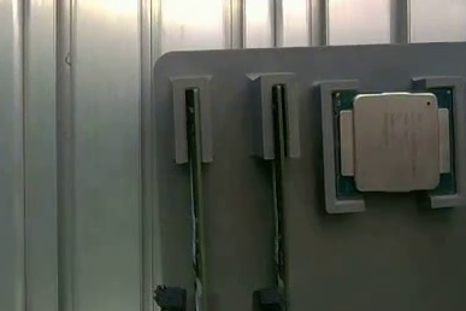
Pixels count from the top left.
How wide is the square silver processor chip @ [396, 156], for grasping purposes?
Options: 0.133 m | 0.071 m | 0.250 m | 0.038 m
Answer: 0.038 m
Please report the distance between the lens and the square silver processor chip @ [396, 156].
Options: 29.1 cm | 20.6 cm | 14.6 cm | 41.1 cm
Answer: 20.6 cm
